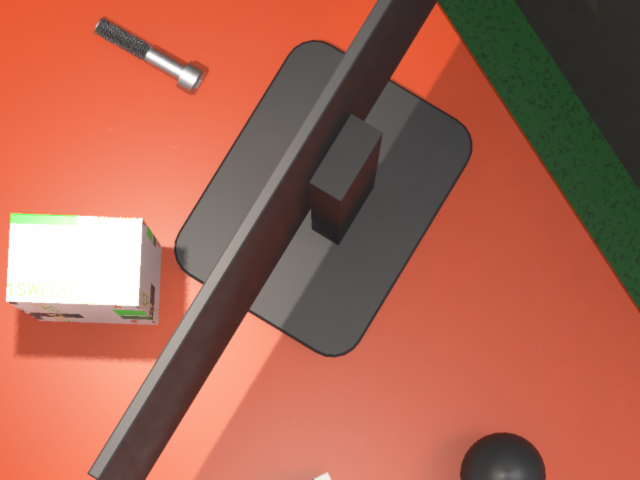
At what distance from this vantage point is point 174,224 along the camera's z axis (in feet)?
5.710

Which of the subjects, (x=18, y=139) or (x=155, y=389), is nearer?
(x=155, y=389)

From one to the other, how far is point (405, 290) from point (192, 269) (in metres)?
0.172

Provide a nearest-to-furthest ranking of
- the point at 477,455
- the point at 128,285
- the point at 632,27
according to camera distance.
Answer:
the point at 128,285, the point at 477,455, the point at 632,27

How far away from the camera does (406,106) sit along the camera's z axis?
5.711ft

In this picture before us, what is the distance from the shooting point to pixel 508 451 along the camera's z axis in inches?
65.27

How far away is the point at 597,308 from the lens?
68.18 inches

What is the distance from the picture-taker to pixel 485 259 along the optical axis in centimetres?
173.7

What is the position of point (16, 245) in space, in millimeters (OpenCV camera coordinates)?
(-218, 4, 1552)

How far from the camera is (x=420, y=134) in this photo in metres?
1.738

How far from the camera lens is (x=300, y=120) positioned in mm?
1740

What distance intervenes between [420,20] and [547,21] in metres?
0.727

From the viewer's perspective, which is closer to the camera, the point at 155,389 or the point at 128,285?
the point at 155,389

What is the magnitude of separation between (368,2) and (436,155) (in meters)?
0.139

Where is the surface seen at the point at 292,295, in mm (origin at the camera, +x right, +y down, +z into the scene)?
(-22, 44, 1724)

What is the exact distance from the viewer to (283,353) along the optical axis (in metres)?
1.728

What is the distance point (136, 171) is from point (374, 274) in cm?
21.0

